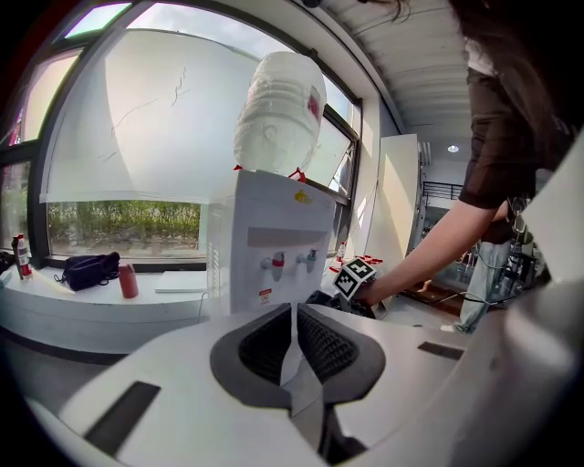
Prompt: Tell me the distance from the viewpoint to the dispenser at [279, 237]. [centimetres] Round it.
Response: About 29 cm.

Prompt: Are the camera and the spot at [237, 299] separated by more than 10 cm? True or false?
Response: True.

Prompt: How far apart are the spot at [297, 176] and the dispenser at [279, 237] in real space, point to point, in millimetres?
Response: About 187 mm.

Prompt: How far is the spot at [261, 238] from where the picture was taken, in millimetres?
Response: About 263 mm.

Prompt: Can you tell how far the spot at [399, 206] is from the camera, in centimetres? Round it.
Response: About 115 cm.

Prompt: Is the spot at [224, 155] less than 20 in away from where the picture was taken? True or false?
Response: False.

